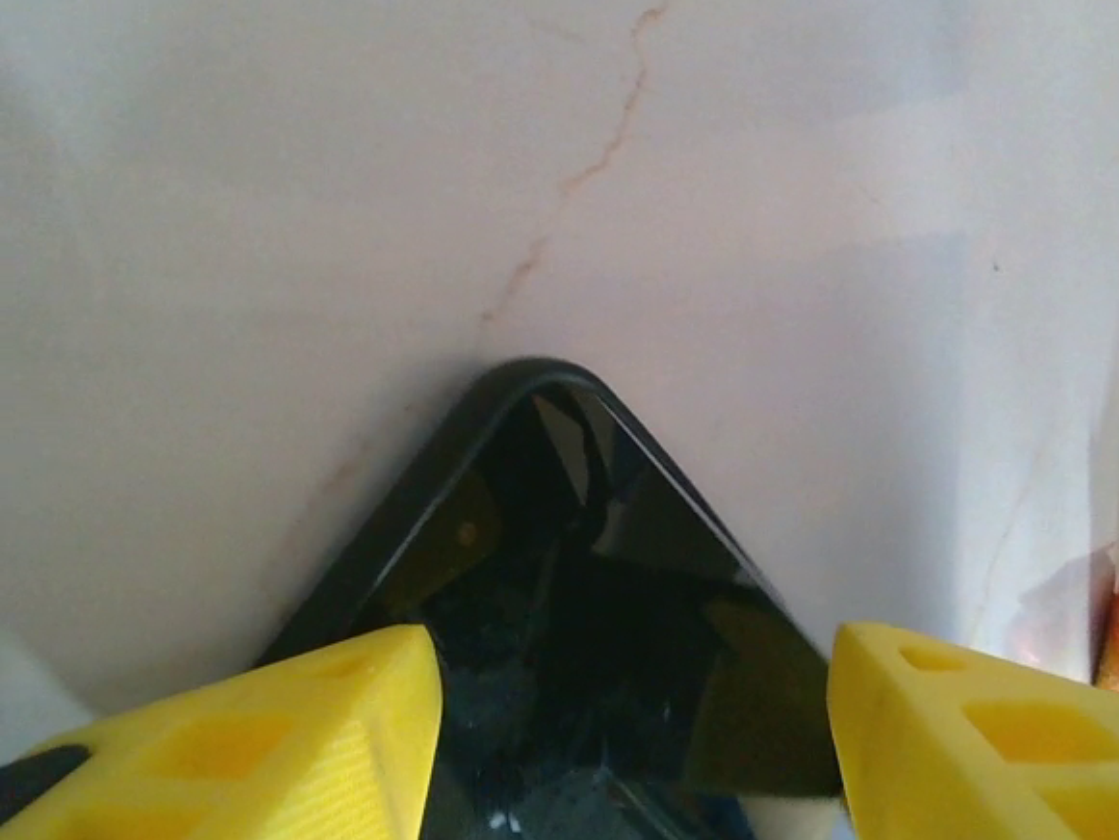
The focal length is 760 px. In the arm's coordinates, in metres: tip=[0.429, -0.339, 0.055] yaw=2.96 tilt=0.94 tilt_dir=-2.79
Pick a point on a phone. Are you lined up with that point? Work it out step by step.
Phone: at (636, 684)
Where the gripper would land if it went straight down: (509, 623)
Error right in the image ≈ 0.027 m
Error up in the image ≈ -0.017 m
Image right, in the arm's axes = (cos(yaw), sin(yaw)) = (cos(2.96), sin(2.96)) = (-0.984, 0.181)
Image up, in the arm's axes = (-sin(yaw), cos(yaw)) = (-0.181, -0.984)
Move = error right × image right + error up × image up = 0.027 × (-0.984, 0.181) + (-0.017) × (-0.181, -0.984) = (-0.023, 0.022) m
New position = tip + move = (0.429, -0.339) + (-0.023, 0.022) = (0.406, -0.317) m
Distance to move = √((-0.023)² + 0.022²) = 0.032 m
Lined up (within 0.02 m)? 0.032 ≥ 0.02, so no
